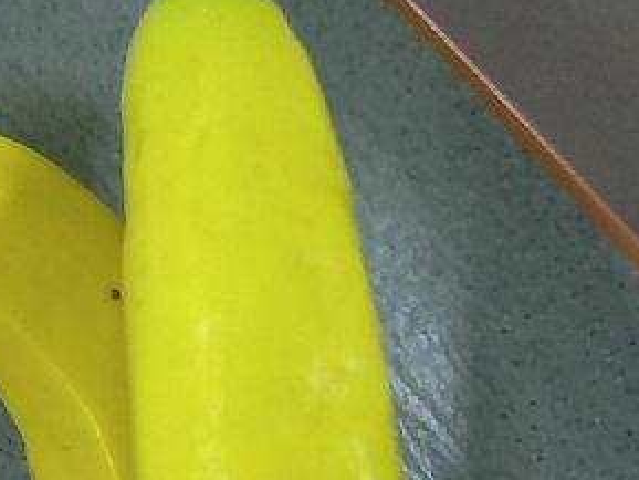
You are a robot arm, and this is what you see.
<question>Distance of pixel 60,414 from the lens in centimetres? Number only.</question>
<answer>19.1</answer>
<question>distance from pixel 100,224 to pixel 334,310 in centimetres? Number only.</question>
<answer>7.3</answer>
<question>Find the distance between pixel 100,224 and the camera. Give it in centimetres. Number only.</question>
<answer>19.7</answer>
